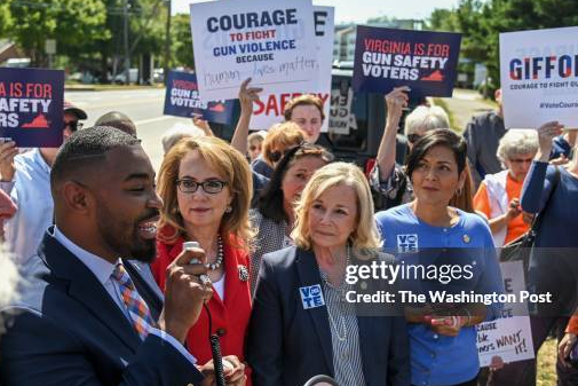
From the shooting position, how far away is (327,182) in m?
3.19

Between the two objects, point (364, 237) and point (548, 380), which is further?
point (548, 380)

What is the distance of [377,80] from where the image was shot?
19.6 feet

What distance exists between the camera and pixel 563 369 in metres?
4.11

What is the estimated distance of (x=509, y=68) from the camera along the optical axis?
4847 mm

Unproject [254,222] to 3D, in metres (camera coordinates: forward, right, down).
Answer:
(3.85, -0.19, 0.16)

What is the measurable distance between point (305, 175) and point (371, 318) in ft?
3.75

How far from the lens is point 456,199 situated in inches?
160

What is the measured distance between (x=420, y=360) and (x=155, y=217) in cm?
178

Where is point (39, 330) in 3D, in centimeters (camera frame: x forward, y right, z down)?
(167, -60, 33)

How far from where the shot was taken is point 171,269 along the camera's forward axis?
190 centimetres

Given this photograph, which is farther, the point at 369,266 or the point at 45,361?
the point at 369,266

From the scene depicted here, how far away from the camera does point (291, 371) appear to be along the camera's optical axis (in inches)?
118

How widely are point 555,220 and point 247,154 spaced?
2549 mm

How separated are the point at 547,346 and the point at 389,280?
12.2ft

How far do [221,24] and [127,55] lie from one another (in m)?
72.2

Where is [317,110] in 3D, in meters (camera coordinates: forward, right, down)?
(5.95, 0.24, -0.69)

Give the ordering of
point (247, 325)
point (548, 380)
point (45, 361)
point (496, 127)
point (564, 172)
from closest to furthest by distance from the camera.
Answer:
point (45, 361) → point (247, 325) → point (564, 172) → point (548, 380) → point (496, 127)

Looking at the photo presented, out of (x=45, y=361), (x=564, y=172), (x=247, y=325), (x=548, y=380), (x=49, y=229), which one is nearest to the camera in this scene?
(x=45, y=361)

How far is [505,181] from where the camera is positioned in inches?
209

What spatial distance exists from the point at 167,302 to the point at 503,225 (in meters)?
3.72

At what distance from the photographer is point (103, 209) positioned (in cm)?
193
